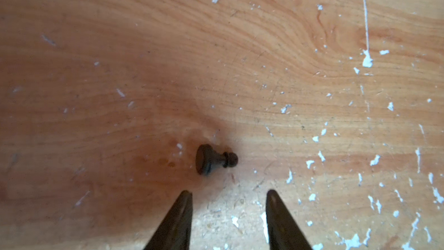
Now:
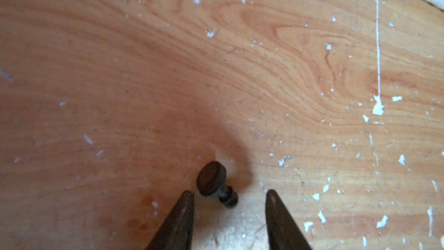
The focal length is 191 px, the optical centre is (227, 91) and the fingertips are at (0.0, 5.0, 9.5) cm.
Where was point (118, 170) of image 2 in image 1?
[147, 117]
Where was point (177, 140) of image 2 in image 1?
[193, 92]
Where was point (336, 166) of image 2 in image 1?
[331, 113]
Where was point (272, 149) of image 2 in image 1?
[274, 98]
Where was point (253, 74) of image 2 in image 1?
[254, 34]
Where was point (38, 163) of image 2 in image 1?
[83, 113]
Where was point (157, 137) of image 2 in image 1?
[176, 90]
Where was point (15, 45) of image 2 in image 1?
[54, 15]
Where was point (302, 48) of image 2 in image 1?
[296, 9]
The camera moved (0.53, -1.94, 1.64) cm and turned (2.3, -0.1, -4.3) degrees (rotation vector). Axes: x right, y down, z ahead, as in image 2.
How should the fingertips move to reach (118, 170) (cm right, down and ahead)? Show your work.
Same point in image 1: (147, 117)
Lens distortion: small
Corrected for the turn = (147, 117) rotated by (-2.3, 0.1, 4.3) degrees = (145, 119)
Disparity in y = 119 - 170 = -51 px
Pixels from centre = 119 - 91 = 28 px
Depth = (focal length × move down - pixels from centre × move ahead) / disparity = (191 × (-1.94) - 28 × 1.64) / (-51) = (-370.54 - 45.92) / (-51) = -416.46 / (-51) = 8.2 cm
Right of the camera ≈ -4.7 cm
Down from the camera ≈ 3.2 cm
Offset = (right, down, depth) - fingertips = (-4.7, 3.2, 8.2) - (0.0, 5.0, 9.5) = (-4.7, -1.8, -1.3) cm
Is that point where the fingertips would close? no
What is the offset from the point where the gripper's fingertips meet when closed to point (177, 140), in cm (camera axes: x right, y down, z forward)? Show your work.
Same point in image 1: (193, 92)
Lens distortion: small
Corrected for the turn = (193, 92) rotated by (-2.3, 0.1, 4.3) degrees = (193, 97)
Disparity in y = 97 - 140 = -43 px
Pixels from centre = 97 - 91 = 6 px
Depth = (focal length × move down - pixels from centre × move ahead) / disparity = (191 × (-1.94) - 6 × 1.64) / (-43) = (-370.54 - 9.84) / (-43) = -380.38 / (-43) = 8.8 cm
Right of the camera ≈ -2.3 cm
Down from the camera ≈ 2.1 cm
Offset = (right, down, depth) - fingertips = (-2.3, 2.1, 8.8) - (0.0, 5.0, 9.5) = (-2.3, -2.9, -0.7) cm
Is that point where the fingertips would close? no
